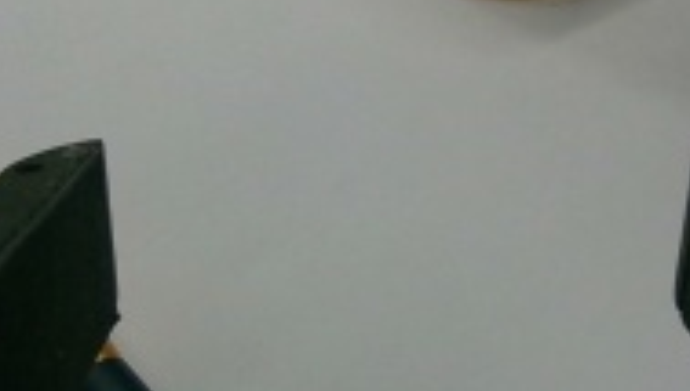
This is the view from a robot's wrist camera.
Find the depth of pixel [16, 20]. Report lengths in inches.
I'd estimate 13.2 in.
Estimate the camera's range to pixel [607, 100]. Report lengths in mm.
Its depth is about 326 mm.
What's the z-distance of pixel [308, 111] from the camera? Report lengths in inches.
Somewhere near 11.9 in.
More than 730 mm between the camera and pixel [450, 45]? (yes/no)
No.
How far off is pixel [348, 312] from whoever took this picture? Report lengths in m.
The depth is 0.232 m.
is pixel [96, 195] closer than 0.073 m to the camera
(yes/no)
No.
